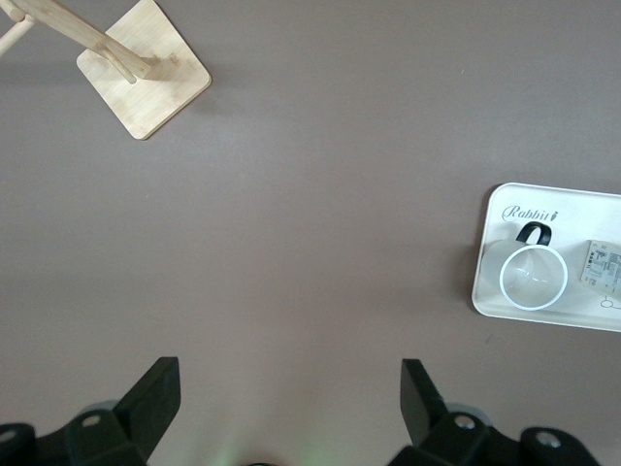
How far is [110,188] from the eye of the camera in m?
0.63

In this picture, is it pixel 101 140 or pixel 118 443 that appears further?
pixel 101 140

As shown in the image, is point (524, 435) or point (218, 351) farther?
point (218, 351)

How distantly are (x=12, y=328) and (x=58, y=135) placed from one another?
1.180 feet

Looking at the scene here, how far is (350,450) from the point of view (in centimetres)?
67.7

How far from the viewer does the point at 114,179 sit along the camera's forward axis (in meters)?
0.63

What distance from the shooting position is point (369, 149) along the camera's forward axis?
600 mm

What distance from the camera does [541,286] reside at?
0.57 meters

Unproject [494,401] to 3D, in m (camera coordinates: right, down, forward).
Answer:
(0.315, 0.286, 0.650)

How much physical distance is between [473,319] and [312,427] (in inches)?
13.42

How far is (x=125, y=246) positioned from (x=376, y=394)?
507 mm

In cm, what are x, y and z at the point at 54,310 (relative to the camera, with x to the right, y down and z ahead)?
(-46.2, 13.0, 66.5)

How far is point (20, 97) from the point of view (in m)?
0.61

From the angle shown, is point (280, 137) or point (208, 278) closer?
point (280, 137)

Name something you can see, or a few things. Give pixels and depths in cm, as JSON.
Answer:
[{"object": "cup", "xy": [534, 278], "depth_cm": 59.9}, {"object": "tray", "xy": [582, 208], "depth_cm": 59.5}]

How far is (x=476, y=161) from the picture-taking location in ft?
1.95

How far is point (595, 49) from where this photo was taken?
0.56 m

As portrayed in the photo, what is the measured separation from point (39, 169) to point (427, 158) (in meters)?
0.65
